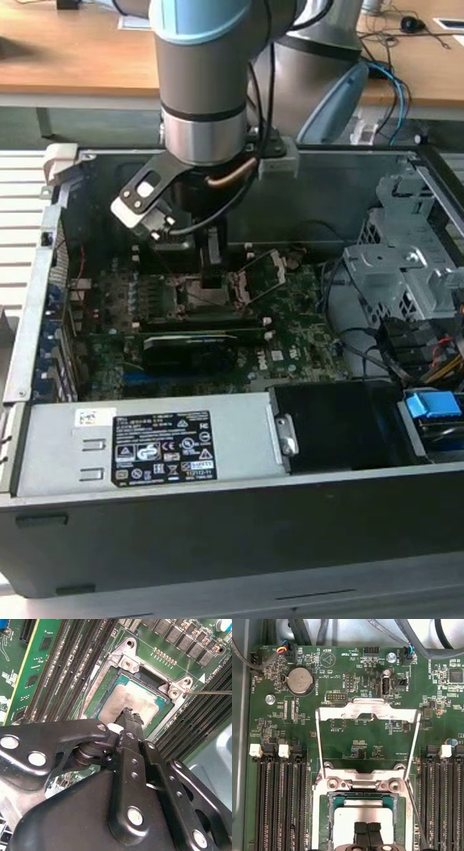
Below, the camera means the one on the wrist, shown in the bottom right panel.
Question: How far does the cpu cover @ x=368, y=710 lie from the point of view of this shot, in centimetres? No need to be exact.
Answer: around 14 cm

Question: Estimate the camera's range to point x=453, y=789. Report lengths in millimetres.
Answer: around 176 mm

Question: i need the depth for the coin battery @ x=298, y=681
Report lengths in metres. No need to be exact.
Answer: around 0.18 m

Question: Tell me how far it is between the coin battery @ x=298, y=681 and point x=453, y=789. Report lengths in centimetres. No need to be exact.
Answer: around 14 cm

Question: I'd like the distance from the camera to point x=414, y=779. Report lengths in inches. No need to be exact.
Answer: around 7 in

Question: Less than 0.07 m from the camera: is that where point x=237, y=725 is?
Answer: no

